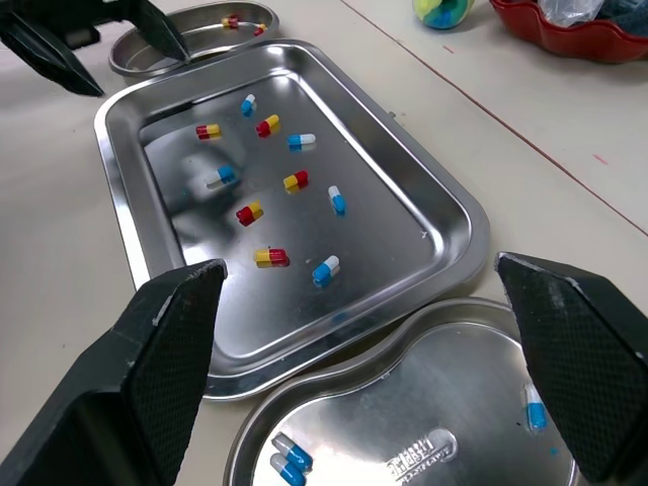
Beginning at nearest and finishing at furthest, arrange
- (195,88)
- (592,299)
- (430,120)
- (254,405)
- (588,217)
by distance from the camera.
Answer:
(592,299)
(254,405)
(588,217)
(430,120)
(195,88)

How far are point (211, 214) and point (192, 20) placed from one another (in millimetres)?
289

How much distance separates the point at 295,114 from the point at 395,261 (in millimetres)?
174

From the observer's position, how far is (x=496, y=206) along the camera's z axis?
26.9 cm

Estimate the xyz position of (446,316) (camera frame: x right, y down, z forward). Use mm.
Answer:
(66, 40, 215)

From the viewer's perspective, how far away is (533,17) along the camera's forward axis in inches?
13.37

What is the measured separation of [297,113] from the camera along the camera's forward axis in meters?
0.350

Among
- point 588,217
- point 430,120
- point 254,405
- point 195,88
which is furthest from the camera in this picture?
point 195,88

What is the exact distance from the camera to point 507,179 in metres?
0.282

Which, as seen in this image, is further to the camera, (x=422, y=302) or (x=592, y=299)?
(x=422, y=302)

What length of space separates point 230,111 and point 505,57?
0.266 meters

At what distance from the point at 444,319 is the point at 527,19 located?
0.978 ft

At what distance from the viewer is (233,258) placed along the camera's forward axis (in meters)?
0.264

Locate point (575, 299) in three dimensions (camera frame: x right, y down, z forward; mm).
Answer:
(46, 10, 71)

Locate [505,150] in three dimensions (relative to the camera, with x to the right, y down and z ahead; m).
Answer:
(0.139, -0.071, 0.301)

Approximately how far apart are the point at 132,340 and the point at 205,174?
26.7 centimetres

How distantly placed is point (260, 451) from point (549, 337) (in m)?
0.155

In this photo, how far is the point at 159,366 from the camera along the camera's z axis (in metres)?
0.065

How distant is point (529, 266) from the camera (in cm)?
8.6

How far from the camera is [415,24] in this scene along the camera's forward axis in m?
0.422

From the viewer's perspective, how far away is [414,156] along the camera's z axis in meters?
0.278

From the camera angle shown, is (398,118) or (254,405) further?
(398,118)

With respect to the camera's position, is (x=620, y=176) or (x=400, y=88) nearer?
(x=620, y=176)
